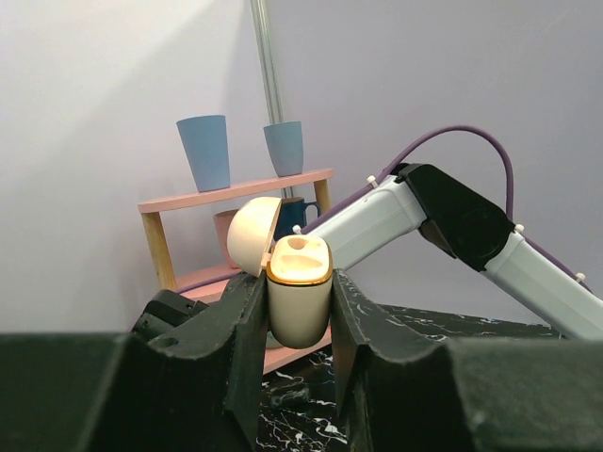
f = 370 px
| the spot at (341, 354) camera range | 3.7 inches. |
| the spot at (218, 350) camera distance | 2.5 inches. |
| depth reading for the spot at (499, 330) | 28.8 inches. |
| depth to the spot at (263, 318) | 4.4 inches. |
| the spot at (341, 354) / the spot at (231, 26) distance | 41.0 inches. |
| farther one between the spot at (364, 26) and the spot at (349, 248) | The spot at (364, 26). |
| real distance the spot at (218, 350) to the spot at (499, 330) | 31.7 inches. |
